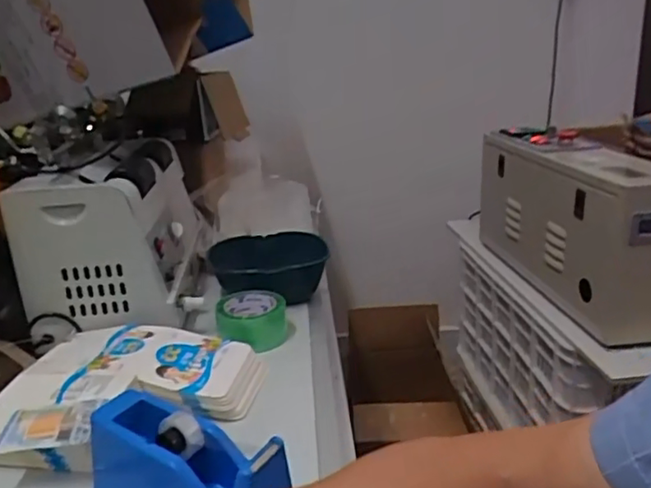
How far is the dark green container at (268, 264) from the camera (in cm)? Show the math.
Edges: (207, 256), (328, 256)
True size ≈ 21.8 cm
Apparent size = 328 - 207 = 121 px
Focal length ≈ 610 px
Depth = focal length · true size / apparent size = 610 · 21.8 / 121 = 109.9 cm
